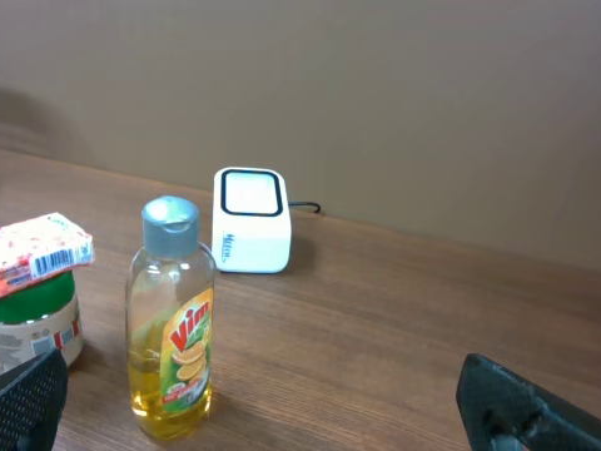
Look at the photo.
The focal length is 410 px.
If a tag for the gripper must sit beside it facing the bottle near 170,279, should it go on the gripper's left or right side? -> Left.
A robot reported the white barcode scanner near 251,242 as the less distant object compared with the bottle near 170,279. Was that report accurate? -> No.
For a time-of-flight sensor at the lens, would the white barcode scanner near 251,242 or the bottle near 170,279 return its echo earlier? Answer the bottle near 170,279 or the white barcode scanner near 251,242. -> The bottle.
